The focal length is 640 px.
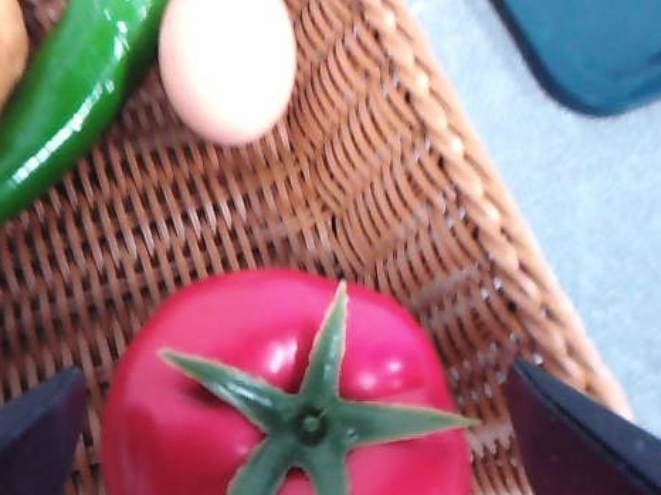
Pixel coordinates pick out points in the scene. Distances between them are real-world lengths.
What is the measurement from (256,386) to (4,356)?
0.108m

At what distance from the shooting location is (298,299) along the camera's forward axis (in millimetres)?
143

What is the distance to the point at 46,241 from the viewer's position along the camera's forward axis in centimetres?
20.7

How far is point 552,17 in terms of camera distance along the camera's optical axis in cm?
26.1

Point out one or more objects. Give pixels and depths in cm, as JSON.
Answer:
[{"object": "egg", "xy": [227, 51], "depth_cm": 19.3}, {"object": "glossy red tomato", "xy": [288, 430], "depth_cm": 12.7}, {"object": "brown wicker basket", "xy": [403, 169], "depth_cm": 18.7}, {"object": "green pepper", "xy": [61, 98], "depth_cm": 19.7}]

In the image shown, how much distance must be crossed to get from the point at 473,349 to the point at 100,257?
0.394 ft

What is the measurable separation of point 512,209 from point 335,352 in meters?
0.068

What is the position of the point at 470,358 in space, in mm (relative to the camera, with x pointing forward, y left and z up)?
(178, -38, -30)

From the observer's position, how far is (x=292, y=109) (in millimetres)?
226

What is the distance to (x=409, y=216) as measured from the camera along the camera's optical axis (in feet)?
0.616

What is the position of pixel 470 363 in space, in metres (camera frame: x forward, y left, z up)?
(0.179, -0.038, -0.032)

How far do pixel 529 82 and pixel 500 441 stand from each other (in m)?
0.146

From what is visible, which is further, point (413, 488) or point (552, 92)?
point (552, 92)

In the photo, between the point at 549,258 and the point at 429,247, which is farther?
the point at 549,258

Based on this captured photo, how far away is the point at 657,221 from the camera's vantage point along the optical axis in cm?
24.3

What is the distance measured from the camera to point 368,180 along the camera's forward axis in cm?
20.0

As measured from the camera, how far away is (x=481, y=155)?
173 mm

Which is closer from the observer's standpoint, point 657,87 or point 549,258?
point 549,258
